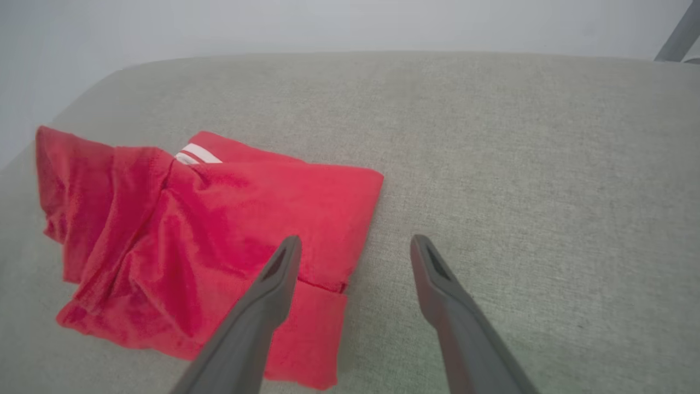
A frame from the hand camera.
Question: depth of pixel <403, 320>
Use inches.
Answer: Close to 6.2 in.

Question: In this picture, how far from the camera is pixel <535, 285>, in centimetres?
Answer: Its depth is about 15.2 cm.

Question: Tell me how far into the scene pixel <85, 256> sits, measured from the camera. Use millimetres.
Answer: Roughly 158 mm from the viewpoint.

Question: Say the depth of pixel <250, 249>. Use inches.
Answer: It's 6.1 in away.

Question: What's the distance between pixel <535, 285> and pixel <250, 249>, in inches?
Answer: Approximately 6.5 in.

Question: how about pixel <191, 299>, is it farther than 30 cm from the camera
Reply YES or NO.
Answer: NO

